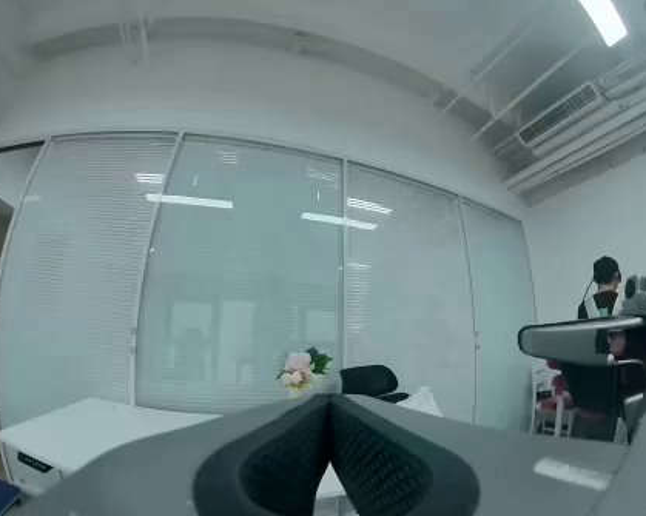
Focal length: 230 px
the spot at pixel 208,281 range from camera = 1065 millimetres
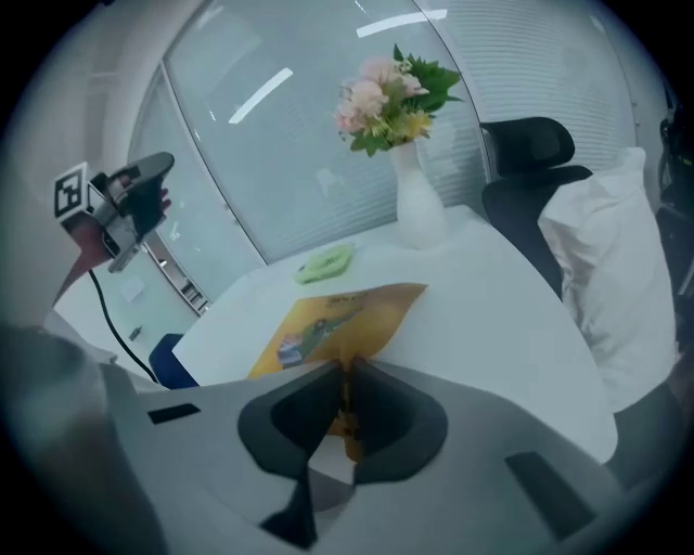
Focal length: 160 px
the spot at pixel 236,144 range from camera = 485 millimetres
